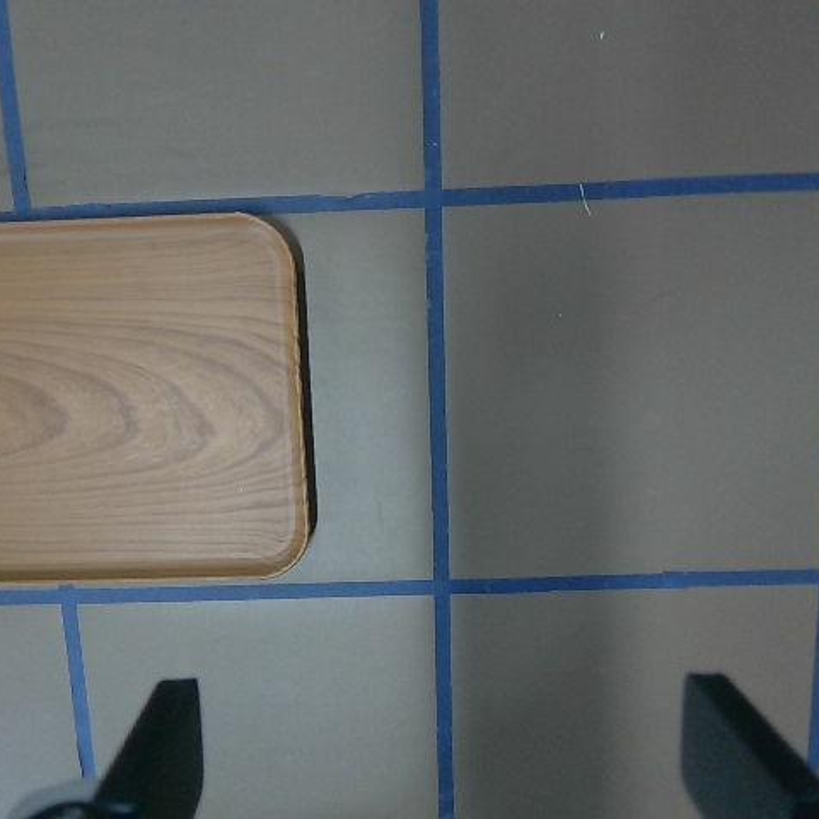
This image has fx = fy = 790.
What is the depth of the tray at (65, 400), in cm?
49.8
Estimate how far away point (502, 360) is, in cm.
47.7
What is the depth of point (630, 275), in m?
0.465
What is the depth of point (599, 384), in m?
0.477
